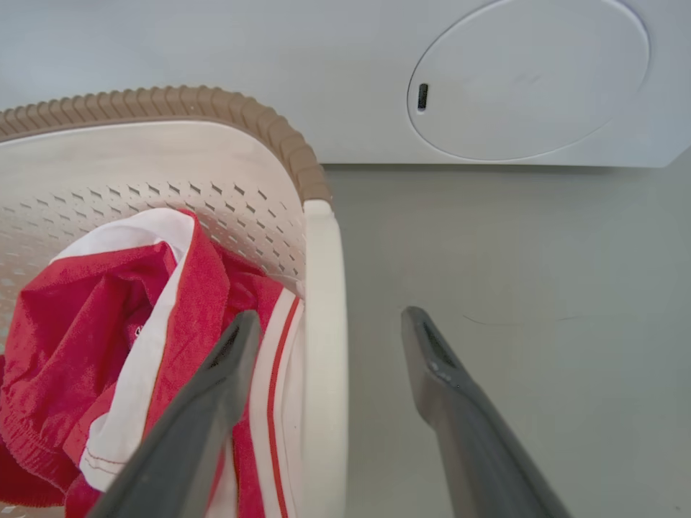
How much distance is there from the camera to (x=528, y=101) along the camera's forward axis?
15.7 cm

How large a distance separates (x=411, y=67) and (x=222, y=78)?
87mm

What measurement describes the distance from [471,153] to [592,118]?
0.06m

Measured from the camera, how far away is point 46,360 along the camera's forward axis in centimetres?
15.5

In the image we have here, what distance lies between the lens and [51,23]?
0.14m

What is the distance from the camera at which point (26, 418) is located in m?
0.15

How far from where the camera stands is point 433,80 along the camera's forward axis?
15.2 centimetres

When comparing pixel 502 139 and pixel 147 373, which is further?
pixel 502 139

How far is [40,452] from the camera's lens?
0.15 meters

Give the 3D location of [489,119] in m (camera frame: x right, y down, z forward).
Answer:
(0.068, -0.066, 0.170)

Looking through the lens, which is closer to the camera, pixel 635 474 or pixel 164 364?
pixel 164 364

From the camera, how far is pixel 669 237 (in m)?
0.23

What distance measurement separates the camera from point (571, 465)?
0.643 ft

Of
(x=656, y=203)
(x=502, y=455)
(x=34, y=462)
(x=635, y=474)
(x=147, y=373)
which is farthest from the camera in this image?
(x=656, y=203)

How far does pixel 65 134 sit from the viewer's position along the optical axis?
14.2cm

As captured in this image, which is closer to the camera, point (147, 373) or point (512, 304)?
point (147, 373)

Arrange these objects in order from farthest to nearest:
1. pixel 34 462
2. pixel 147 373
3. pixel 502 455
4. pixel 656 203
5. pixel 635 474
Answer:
1. pixel 656 203
2. pixel 635 474
3. pixel 34 462
4. pixel 147 373
5. pixel 502 455

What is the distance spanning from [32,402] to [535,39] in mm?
262

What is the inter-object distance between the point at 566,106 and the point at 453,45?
62 millimetres

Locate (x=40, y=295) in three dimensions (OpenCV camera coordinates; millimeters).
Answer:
(-147, 18, 157)

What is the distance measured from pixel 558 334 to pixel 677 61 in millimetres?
149

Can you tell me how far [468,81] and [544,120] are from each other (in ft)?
0.15

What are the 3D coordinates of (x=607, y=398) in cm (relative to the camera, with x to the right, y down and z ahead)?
(14.9, 8.0, 20.3)
